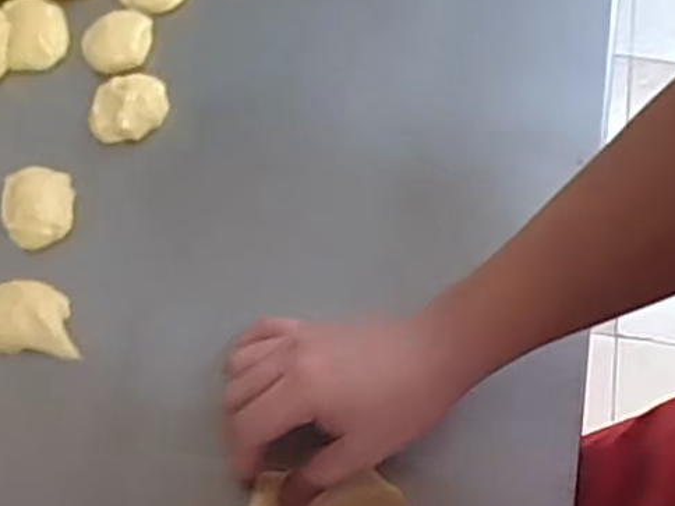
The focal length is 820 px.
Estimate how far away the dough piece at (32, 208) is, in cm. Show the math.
Opposite edges: (37, 166), (37, 252)
True size ~ 5.8 cm
Apparent size = 252 - 166 = 86 px
Distance = focal length * true size / apparent size = 820 * 5.8 / 86 = 55.3 cm
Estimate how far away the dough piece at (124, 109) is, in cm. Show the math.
Opposite edges: (89, 109), (170, 109)
True size ~ 5.7 cm
Apparent size = 170 - 89 = 81 px
Distance = focal length * true size / apparent size = 820 * 5.7 / 81 = 57.7 cm
